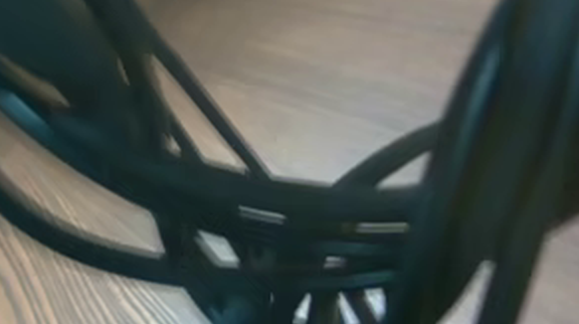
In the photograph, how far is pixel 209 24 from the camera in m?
0.91

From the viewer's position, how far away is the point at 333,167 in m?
0.61

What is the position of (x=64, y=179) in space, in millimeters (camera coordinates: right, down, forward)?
(-267, 21, 734)

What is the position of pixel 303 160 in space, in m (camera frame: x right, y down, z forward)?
(0.010, -0.001, 0.629)

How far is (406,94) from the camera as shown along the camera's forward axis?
656mm

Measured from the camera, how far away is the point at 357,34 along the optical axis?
0.77 metres

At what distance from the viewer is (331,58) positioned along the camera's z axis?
742mm

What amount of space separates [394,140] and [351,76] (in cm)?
12.5

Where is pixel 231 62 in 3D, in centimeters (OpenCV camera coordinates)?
(-7.5, -12.4, 81.3)

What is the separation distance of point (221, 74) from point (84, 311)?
1.153ft

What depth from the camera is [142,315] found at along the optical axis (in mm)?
539

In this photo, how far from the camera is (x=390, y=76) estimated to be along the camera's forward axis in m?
0.69

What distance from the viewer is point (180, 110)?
0.77 metres

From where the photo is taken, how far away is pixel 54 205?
2.302ft
